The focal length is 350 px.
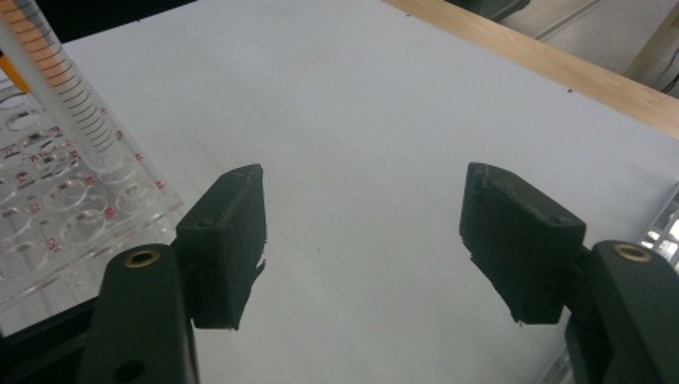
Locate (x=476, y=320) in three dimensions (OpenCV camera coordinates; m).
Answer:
(0.077, 0.073, 0.195)

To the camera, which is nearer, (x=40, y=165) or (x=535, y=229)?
(x=535, y=229)

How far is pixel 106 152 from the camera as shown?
17.8cm

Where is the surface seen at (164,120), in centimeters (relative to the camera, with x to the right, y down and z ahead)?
(-15.0, -6.1, 29.8)

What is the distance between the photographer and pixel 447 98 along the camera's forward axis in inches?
12.53

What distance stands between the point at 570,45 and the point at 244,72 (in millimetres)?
1925

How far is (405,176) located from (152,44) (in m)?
0.31

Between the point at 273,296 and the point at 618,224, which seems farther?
the point at 618,224

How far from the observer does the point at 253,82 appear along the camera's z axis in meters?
0.33

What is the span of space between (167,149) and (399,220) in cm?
19.0

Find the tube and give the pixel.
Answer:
(61,76)

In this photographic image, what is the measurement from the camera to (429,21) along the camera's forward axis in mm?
445

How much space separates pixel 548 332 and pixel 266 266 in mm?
166

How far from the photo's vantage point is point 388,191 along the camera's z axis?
252mm

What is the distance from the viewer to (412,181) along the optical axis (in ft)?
0.84

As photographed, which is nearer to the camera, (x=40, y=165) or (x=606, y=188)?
(x=40, y=165)

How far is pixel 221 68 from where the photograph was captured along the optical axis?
0.35 m

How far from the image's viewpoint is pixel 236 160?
0.27 meters
